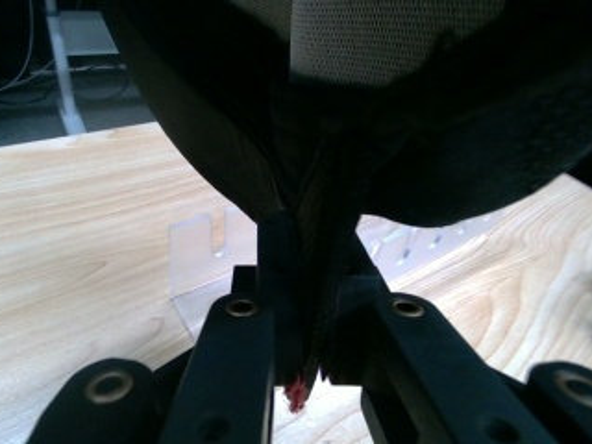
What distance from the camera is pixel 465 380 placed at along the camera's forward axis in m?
0.059

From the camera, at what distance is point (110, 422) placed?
0.165ft

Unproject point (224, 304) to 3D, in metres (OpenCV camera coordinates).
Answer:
(-0.014, 0.015, 0.075)

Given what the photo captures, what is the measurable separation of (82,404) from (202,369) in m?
0.017

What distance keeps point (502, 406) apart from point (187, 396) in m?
0.042

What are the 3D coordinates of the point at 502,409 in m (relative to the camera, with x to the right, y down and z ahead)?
(0.027, 0.024, 0.054)

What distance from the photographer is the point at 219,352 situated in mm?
62

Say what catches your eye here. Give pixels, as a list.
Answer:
- black cap (441, 139)
- small red scrap (296, 394)

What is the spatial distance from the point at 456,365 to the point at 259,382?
0.097 ft

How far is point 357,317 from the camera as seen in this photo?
82 mm

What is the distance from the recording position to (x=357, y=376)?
3.38 inches

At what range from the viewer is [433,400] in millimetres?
56

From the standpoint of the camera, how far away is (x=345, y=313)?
0.082 meters

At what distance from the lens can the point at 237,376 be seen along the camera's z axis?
58 millimetres
